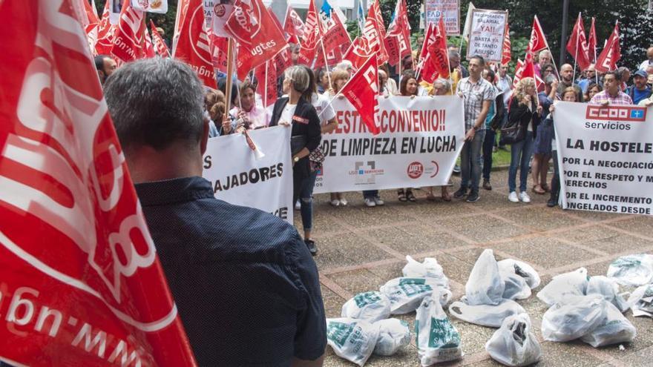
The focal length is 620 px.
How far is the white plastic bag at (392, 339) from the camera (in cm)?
417.6
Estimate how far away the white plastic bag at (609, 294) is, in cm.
489.5
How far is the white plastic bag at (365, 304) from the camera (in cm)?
455.5
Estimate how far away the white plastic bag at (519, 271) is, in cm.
544.9
